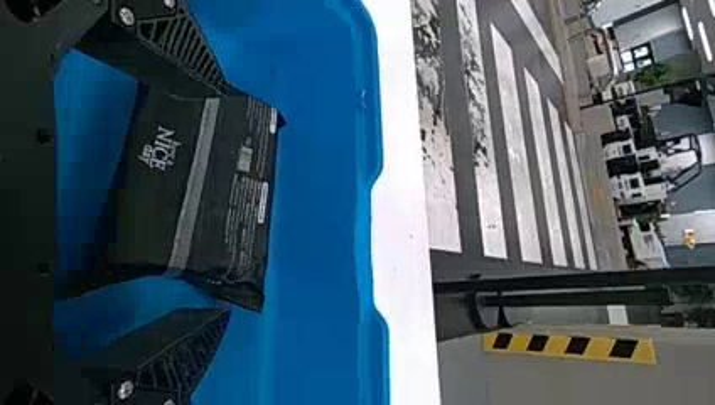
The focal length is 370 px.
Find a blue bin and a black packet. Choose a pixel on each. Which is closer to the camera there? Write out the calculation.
Blue bin: at (304, 351), depth ≈ 20.8 cm
Black packet: at (193, 198), depth ≈ 18.3 cm
Depths: 18.3 < 20.8
Closer to the camera: black packet
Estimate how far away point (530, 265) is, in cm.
298.0
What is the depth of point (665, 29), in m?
6.019
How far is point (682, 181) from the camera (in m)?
6.191
